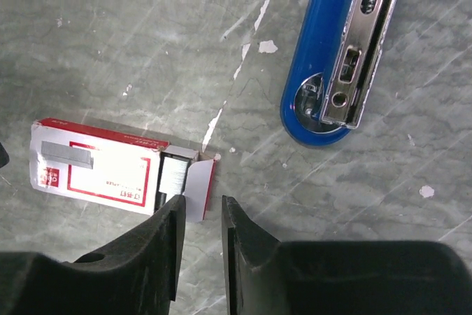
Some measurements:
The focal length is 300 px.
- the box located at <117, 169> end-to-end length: 0.096 m
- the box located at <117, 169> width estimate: 0.039 m
